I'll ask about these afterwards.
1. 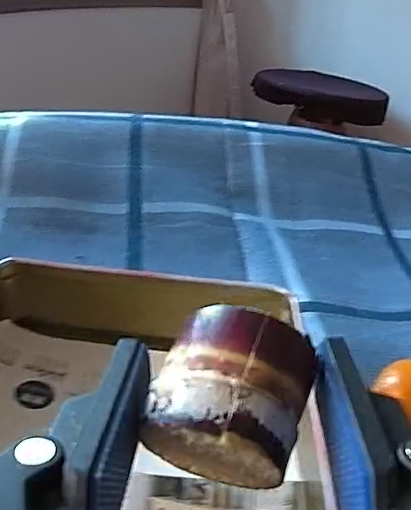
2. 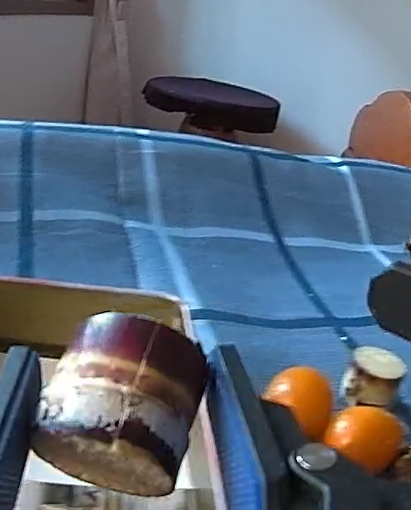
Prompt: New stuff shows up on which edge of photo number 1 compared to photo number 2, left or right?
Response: Left

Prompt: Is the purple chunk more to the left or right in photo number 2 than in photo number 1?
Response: Left

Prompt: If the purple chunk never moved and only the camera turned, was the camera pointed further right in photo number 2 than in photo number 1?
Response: Yes

